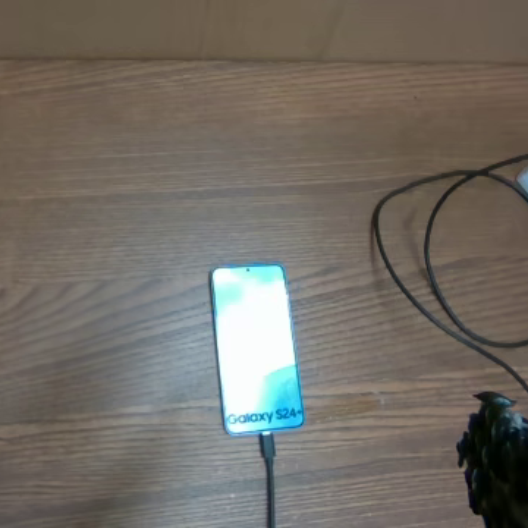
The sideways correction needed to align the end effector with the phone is 2 inches right.
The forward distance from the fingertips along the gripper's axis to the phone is 12 inches.
